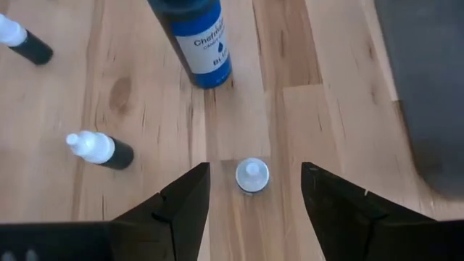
### to get to the blue-labelled bottle at (197, 39), which way does the gripper go and how far on each axis
Roughly is fine. Tell me briefly.
Go 1 inch left, 2 inches up and 1 inch forward.

